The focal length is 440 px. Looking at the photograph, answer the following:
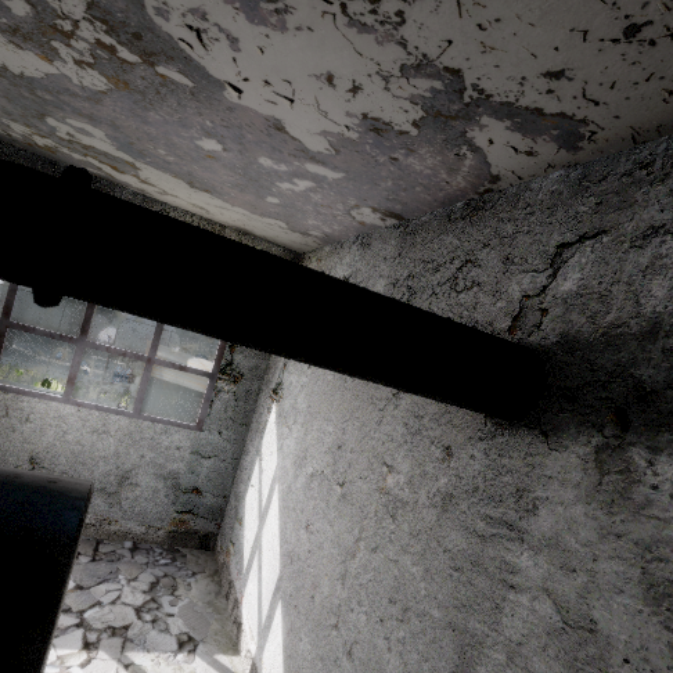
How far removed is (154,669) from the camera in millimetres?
5719

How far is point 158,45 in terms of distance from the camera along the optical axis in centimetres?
353

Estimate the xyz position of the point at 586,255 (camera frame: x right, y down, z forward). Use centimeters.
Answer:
(174, -55, 335)

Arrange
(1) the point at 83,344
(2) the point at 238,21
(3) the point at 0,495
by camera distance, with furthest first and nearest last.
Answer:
1. (1) the point at 83,344
2. (2) the point at 238,21
3. (3) the point at 0,495

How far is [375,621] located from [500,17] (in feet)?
15.2

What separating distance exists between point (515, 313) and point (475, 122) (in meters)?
1.47

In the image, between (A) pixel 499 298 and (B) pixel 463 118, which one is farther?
(A) pixel 499 298

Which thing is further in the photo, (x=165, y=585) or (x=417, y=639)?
(x=165, y=585)

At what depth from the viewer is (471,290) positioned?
14.2 feet

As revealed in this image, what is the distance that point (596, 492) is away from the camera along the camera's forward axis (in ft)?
8.99

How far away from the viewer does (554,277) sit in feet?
11.6

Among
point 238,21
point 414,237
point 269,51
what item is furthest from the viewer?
point 414,237

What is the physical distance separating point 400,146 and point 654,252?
7.03 ft

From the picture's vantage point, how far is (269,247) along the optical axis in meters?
9.45

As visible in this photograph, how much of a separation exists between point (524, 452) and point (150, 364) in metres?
7.47

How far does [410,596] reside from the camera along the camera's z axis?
3.78m

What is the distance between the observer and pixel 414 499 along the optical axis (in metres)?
4.12

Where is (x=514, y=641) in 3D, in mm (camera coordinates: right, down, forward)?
(1149, 1998, 2856)

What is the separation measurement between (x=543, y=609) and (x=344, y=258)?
5650mm

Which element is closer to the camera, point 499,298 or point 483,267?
point 499,298

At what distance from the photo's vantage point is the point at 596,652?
2.45m

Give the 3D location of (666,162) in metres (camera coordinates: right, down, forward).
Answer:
(2.04, -1.06, 3.06)

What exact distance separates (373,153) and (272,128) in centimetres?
100
